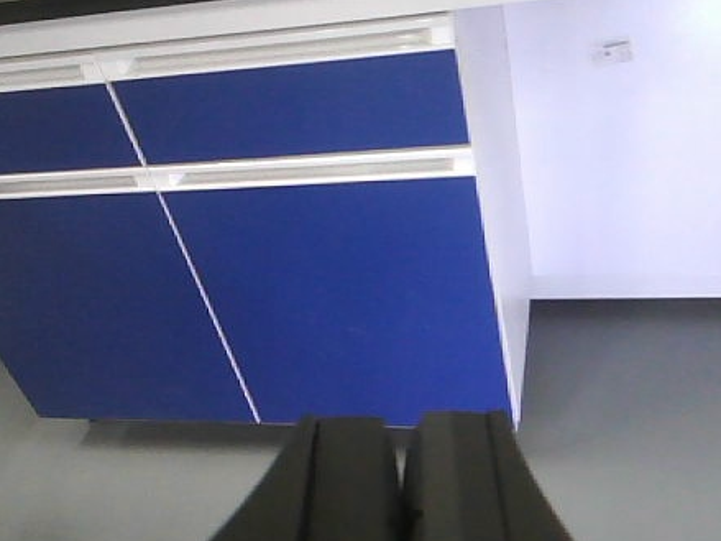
The point at [13, 135] sits 39in from the camera.
In this photo, of the point at [76, 135] and the point at [421, 395], the one closer to the camera is the point at [76, 135].
Ranking the point at [238, 517] and the point at [688, 342] by depth, the farther comes out as the point at [688, 342].
The distance from the camera to the point at [334, 150] is 35in.
Measured in 3D, the distance from the point at [76, 135] to the point at [87, 527] is 25in.
Measured point to point, the point at [334, 150] and the point at [421, 395] are 16in apart.
